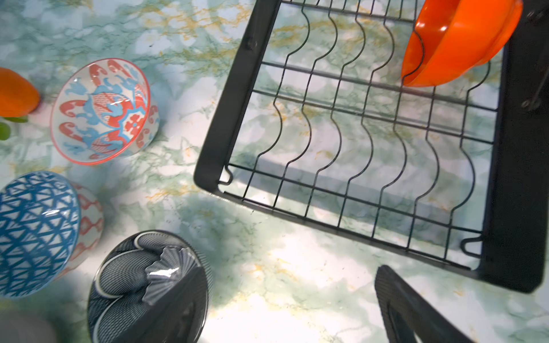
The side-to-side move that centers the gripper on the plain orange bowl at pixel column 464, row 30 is 0.140 meters right.
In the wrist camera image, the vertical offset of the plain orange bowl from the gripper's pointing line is 0.112 meters up.
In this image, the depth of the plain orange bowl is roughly 0.152 meters.
